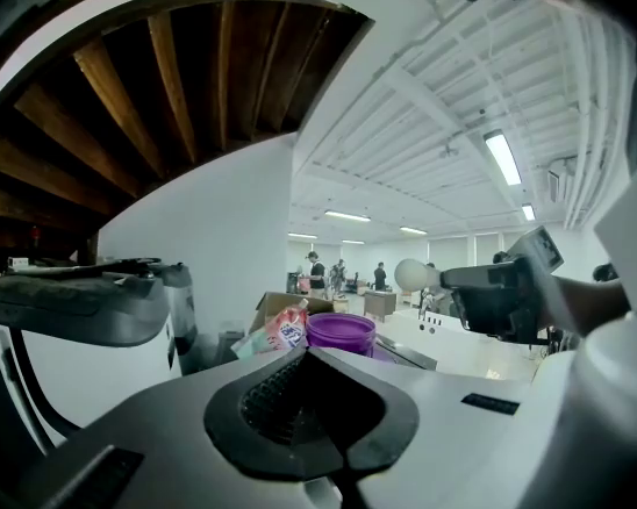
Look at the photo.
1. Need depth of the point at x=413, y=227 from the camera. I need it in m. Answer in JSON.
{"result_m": 4.83}
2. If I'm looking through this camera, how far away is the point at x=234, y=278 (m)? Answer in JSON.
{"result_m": 1.43}
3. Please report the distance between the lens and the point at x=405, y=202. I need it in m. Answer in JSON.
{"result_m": 3.56}
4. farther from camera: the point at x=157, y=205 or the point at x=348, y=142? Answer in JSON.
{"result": "point at x=348, y=142"}
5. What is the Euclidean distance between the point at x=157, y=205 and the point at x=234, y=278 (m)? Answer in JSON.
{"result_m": 0.92}
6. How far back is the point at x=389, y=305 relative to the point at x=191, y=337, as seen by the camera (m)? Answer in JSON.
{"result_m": 3.47}
